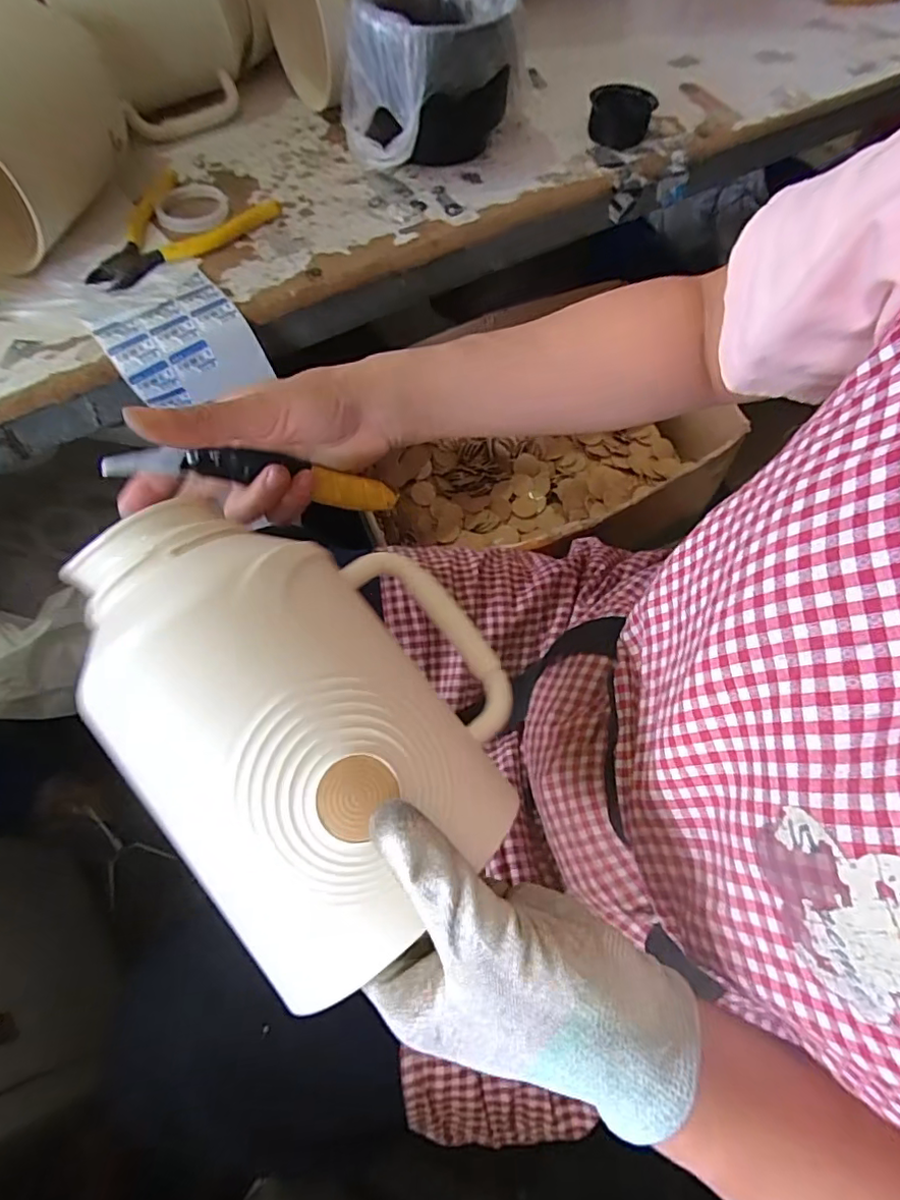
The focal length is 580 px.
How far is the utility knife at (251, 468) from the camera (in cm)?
35.3
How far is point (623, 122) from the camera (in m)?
0.590
